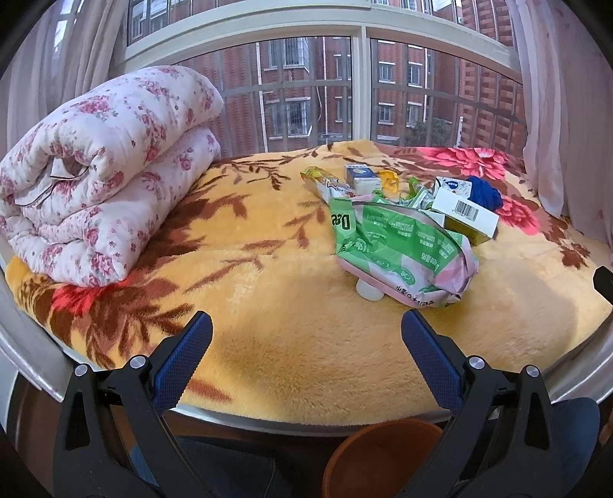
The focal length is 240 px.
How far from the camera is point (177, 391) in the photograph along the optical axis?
0.067 metres

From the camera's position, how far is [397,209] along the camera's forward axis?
0.238m

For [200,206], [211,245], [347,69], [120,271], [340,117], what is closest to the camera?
[120,271]

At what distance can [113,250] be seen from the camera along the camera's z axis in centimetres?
23.8

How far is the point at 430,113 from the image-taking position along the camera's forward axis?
2.223 ft

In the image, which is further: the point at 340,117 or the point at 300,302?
the point at 340,117

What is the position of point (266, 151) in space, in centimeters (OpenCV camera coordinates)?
(-15.8, -36.6, 82.3)

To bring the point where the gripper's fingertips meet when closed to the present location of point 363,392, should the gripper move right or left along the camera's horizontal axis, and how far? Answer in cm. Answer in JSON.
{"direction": "right", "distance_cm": 4.5}

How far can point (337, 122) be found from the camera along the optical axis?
735mm

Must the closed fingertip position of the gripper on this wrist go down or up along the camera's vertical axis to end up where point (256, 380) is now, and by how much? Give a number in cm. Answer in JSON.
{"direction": "down", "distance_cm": 7.2}

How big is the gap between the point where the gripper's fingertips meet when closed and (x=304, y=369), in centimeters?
7.6

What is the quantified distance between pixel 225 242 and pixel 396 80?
0.762 metres

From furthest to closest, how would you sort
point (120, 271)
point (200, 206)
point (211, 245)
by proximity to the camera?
point (200, 206) > point (211, 245) > point (120, 271)

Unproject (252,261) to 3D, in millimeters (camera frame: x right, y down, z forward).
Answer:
(-69, 15, 287)

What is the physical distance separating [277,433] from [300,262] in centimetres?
44.8

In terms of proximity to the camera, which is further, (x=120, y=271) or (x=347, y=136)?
(x=347, y=136)

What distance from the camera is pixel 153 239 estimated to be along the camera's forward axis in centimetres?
34.4

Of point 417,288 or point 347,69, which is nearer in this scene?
point 417,288

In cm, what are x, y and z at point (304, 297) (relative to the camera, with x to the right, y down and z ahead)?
(-0.4, 4.8, 23.3)

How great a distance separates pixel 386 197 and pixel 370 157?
24.4 cm

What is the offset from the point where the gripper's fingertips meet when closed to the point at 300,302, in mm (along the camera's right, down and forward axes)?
(-8, 17, 97)

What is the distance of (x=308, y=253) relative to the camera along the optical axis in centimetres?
30.9

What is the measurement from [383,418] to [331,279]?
155mm

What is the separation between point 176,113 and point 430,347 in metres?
0.536

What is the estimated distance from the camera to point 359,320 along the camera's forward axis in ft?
0.680

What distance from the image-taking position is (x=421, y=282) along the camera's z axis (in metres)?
0.210

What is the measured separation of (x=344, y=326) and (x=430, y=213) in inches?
6.42
